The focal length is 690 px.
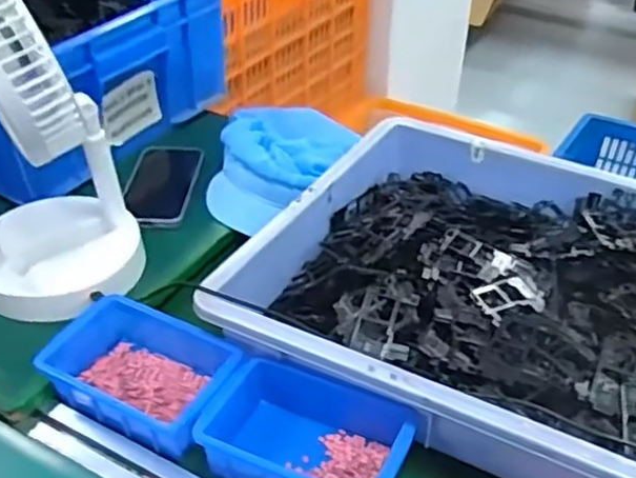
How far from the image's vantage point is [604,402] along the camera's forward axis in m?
0.482

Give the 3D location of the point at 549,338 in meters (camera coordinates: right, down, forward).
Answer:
(0.183, 0.080, 0.544)

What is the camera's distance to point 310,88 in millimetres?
1474

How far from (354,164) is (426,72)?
1360 mm

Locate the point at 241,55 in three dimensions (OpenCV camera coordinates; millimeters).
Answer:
(-132, -305, 1272)

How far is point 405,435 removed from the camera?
1.580 feet

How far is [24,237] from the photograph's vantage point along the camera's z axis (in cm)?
68.6

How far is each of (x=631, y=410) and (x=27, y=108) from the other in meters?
0.472

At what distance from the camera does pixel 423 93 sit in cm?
204.4

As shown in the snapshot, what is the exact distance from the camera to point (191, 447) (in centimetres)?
51.5

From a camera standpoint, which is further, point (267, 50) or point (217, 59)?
point (267, 50)

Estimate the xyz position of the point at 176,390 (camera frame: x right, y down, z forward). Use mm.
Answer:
(-118, 126, 562)

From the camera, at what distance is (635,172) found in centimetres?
163.5

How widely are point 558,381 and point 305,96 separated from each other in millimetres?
1055

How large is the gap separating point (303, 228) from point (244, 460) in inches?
9.67

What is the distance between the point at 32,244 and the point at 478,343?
1.425ft

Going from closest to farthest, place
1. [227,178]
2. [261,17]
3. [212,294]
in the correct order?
[212,294] < [227,178] < [261,17]

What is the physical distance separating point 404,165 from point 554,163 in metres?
0.152

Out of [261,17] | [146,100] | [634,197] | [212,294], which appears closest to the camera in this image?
[212,294]

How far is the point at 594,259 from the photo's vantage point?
626mm

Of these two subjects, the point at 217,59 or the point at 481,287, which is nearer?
the point at 481,287

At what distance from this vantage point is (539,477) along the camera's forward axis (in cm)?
47.3

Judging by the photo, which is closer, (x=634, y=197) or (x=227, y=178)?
(x=634, y=197)
